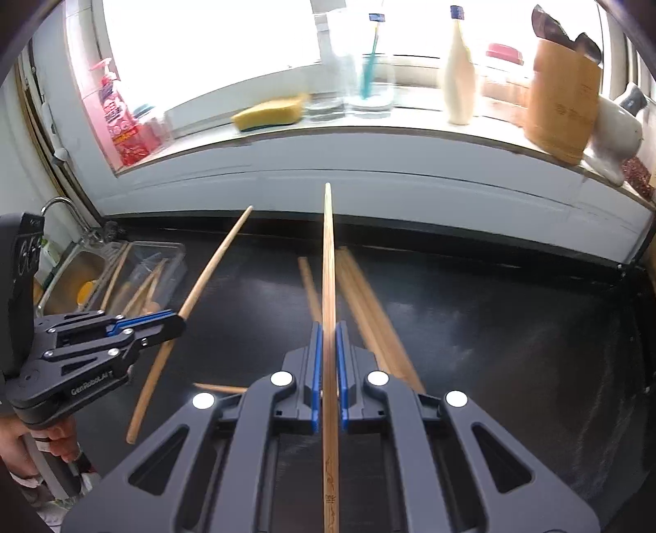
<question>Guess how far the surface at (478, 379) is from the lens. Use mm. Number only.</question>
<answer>233</answer>
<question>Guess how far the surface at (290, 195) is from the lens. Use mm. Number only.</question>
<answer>363</answer>
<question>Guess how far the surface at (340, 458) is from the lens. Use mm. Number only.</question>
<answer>204</answer>
